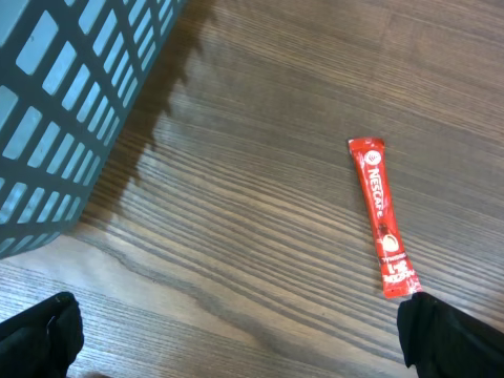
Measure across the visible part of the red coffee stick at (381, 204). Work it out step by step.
Real size ≈ 15.3 cm
Edge pixels: (365, 138), (404, 294)
Size in pixels = √((404 − 365)² + (294 − 138)²) = 161 px
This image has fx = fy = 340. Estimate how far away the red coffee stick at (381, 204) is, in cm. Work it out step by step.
Distance = focal length × real size / size in pixels = 340 × 15.3 / 161 = 32.3 cm
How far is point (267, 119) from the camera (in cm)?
33.8
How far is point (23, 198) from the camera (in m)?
0.20
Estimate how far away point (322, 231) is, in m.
0.33
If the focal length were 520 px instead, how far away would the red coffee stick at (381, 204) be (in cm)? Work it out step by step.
Distance = focal length × real size / size in pixels = 520 × 15.3 / 161 = 49.4 cm
